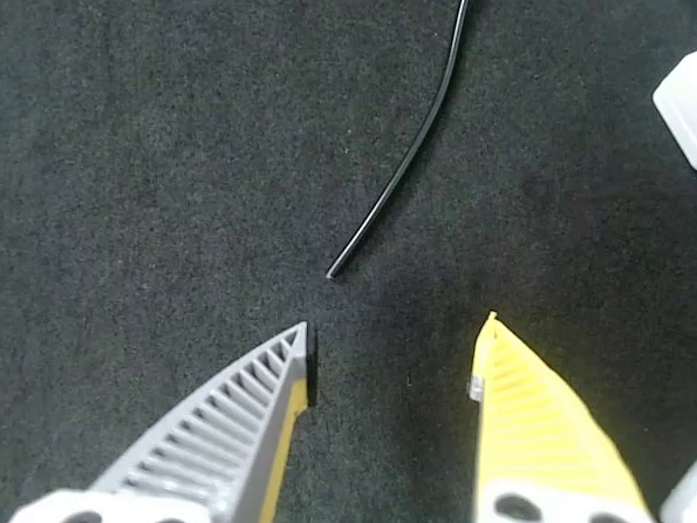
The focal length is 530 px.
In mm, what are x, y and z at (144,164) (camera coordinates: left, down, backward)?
(68, -32, -178)

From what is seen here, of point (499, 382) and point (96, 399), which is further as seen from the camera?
point (96, 399)

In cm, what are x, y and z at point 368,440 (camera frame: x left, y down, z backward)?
(-0.6, 5.1, -15.4)

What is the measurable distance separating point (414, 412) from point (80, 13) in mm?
181

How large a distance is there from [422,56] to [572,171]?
0.060 m

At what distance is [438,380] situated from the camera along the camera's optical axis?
0.155 meters

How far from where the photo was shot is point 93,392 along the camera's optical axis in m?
0.165

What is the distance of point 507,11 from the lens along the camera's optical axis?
0.174 meters

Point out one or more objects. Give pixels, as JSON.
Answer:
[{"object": "loose black wire", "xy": [332, 272]}]

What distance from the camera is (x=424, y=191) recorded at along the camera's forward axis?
165 mm

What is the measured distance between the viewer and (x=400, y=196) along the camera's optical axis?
16.6 cm

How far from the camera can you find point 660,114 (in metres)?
0.162

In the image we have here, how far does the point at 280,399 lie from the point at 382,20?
0.437ft

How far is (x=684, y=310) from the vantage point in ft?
0.496

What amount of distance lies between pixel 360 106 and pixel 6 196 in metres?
0.125

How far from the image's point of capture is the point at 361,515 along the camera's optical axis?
15.0 centimetres

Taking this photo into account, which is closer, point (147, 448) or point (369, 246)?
point (147, 448)
